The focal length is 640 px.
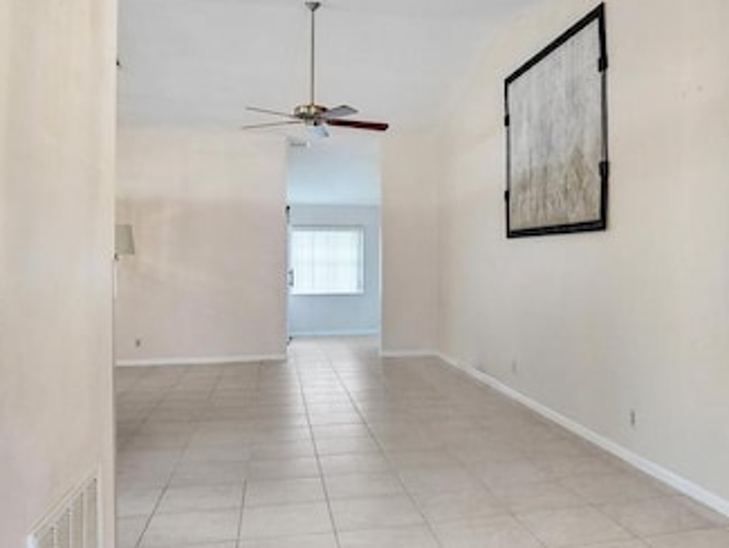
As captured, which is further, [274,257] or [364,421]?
[274,257]

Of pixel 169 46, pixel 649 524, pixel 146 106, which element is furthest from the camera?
pixel 146 106

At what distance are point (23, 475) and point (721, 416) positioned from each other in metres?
2.84

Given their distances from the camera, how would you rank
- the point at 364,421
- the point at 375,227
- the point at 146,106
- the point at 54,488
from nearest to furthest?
the point at 54,488, the point at 364,421, the point at 146,106, the point at 375,227

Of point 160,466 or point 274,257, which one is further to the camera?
point 274,257

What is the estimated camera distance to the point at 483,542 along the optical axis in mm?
2737

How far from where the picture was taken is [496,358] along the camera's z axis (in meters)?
6.00

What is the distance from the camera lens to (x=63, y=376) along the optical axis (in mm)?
1713

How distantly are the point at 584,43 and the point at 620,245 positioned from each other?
142 cm

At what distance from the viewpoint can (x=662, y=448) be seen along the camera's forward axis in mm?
3337

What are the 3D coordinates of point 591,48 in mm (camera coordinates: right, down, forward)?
(1497, -1483, 4004)

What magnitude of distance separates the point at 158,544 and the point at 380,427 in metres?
2.09

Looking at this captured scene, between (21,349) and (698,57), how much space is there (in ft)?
10.2

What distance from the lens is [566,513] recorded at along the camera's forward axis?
3001mm

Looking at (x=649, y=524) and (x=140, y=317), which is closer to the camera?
(x=649, y=524)

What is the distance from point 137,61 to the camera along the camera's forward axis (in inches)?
245

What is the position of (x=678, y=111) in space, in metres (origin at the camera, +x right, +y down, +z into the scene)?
(1.66, -0.86, 3.16)

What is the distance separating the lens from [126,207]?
806cm

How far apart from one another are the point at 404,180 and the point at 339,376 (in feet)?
9.16

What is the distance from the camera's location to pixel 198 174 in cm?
814

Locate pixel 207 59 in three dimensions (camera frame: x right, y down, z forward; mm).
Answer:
(-1426, -2003, 6113)

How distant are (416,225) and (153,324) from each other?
344cm

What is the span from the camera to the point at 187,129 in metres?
8.07
